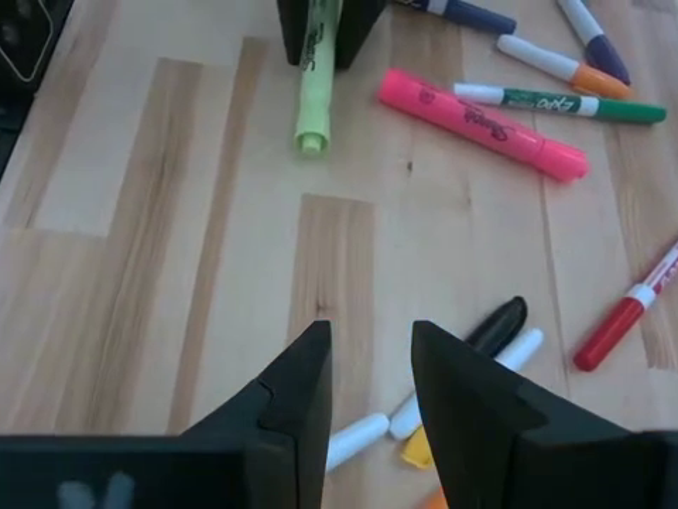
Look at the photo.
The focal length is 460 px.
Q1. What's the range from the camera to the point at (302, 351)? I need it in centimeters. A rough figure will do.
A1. 9 cm

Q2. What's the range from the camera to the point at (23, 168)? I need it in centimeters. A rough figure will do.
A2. 21 cm

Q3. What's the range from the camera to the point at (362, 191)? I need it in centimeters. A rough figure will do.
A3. 24 cm

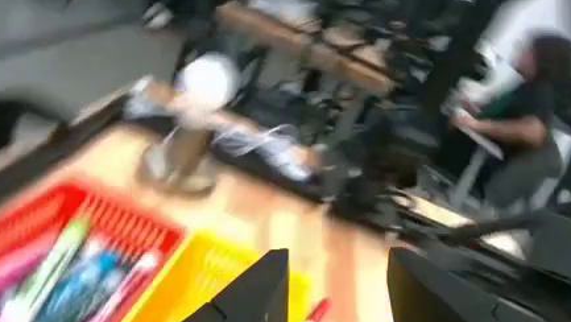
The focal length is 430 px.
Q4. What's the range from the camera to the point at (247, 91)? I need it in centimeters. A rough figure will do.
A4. 283 cm

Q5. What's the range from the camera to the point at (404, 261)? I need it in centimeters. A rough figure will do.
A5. 9 cm

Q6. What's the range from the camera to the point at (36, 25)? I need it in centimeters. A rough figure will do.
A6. 319 cm

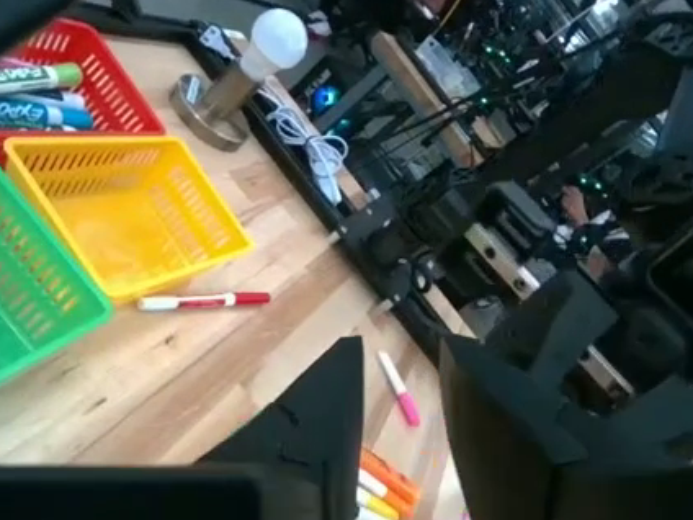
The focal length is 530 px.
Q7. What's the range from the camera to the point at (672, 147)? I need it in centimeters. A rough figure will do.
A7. 35 cm

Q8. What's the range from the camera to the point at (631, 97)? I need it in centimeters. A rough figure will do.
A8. 50 cm

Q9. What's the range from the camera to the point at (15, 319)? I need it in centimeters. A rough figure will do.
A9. 31 cm

